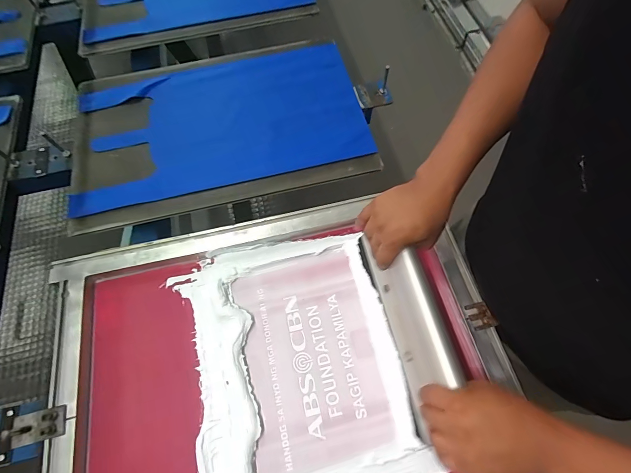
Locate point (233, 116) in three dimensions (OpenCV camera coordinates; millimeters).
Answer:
(-171, -250, 689)

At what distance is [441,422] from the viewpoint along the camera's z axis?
0.34 metres

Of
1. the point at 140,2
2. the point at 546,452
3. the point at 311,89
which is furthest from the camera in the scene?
the point at 140,2

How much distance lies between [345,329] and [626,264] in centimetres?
36.9

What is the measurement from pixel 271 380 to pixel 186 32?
834mm

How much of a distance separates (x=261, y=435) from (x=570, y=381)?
40.6 centimetres

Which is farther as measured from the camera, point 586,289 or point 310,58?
point 310,58

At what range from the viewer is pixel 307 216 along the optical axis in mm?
570

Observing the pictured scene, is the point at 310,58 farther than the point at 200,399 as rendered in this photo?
Yes

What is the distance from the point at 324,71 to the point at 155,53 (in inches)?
17.82

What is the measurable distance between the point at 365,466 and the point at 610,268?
0.41 meters

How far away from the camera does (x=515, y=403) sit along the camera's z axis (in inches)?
12.76

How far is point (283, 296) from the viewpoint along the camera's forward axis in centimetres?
53.9

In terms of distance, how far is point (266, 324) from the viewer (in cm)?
52.0

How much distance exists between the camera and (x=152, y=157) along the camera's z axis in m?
0.68

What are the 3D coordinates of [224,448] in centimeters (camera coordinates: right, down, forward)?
(-12.3, 28.6, 44.6)

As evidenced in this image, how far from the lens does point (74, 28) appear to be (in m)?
0.91

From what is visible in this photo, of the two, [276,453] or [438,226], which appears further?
[276,453]

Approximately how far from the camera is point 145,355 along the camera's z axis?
0.48m

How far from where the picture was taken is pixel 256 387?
481 mm

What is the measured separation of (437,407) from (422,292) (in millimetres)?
131

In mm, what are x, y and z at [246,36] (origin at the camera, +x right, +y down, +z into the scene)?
(-180, -523, 863)

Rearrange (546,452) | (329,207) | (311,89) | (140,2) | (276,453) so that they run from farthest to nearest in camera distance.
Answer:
(140,2)
(311,89)
(329,207)
(276,453)
(546,452)
